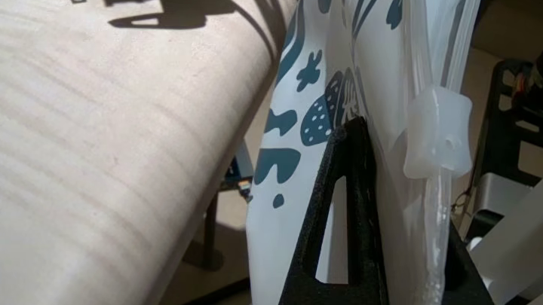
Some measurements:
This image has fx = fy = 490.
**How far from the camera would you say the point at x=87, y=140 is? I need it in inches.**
11.1 in or so.

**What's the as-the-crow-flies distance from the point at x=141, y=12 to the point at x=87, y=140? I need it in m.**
I get 0.109 m.

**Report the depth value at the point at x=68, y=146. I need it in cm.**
About 27.9 cm.

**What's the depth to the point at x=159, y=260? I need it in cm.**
The camera is 27.2 cm from the point at x=159, y=260.

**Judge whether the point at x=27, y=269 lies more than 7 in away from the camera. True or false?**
True

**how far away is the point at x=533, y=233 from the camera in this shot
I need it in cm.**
Roughly 34.7 cm from the viewpoint.

